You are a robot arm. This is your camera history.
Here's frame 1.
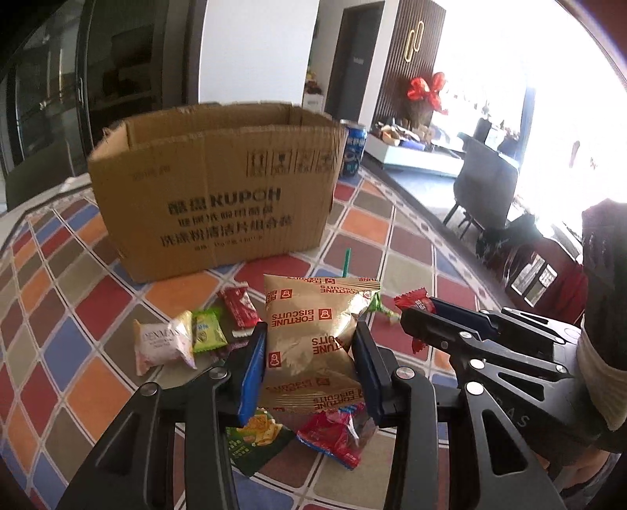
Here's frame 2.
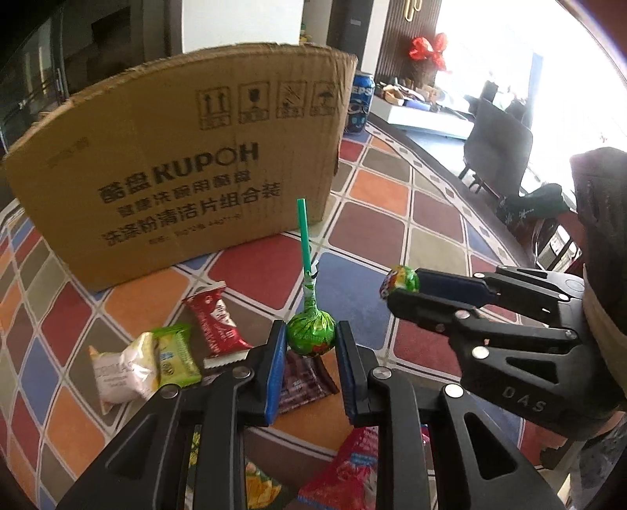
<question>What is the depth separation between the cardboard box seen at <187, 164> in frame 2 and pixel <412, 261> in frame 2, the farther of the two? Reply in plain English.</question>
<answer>Behind the cardboard box seen at <187, 164> in frame 2, at a greater camera distance, sits pixel <412, 261> in frame 2, by 9.3 centimeters.</answer>
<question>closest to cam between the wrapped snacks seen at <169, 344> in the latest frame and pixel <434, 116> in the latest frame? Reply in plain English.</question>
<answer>For the wrapped snacks seen at <169, 344> in the latest frame versus pixel <434, 116> in the latest frame, closer to the camera is the wrapped snacks seen at <169, 344> in the latest frame.</answer>
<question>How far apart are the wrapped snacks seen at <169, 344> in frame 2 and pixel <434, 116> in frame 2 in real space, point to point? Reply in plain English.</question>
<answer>The 3D distance between the wrapped snacks seen at <169, 344> in frame 2 and pixel <434, 116> in frame 2 comes to 278.9 centimeters.</answer>
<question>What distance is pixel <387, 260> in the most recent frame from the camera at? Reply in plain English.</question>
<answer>Pixel <387, 260> in the most recent frame sits 20.6 centimeters from the camera.</answer>
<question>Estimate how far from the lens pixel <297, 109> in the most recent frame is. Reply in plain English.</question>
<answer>From the lens, pixel <297, 109> in the most recent frame is about 11.7 centimeters away.</answer>
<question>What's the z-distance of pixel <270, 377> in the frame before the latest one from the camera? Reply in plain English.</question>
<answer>The camera is separated from pixel <270, 377> in the frame before the latest one by 9.5 centimeters.</answer>
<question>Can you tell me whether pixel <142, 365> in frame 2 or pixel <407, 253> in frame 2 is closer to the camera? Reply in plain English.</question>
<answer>Between pixel <407, 253> in frame 2 and pixel <142, 365> in frame 2, the nearer to the camera turns out to be pixel <142, 365> in frame 2.</answer>
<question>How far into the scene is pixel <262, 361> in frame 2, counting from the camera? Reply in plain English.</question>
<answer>Looking through the camera, pixel <262, 361> in frame 2 is about 8.7 centimeters away.</answer>
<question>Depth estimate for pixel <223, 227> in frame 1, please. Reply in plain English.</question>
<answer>The distance between the camera and pixel <223, 227> in frame 1 comes out to 21.6 centimeters.</answer>
